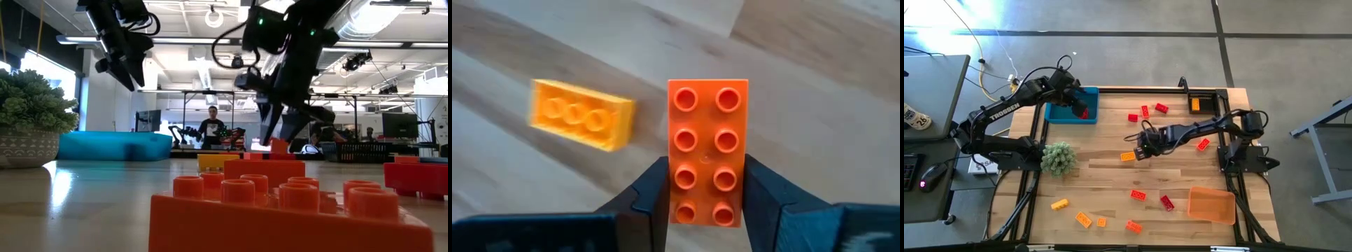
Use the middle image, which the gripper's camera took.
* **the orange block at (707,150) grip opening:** 3 cm
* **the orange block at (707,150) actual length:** 6 cm
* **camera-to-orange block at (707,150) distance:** 9 cm
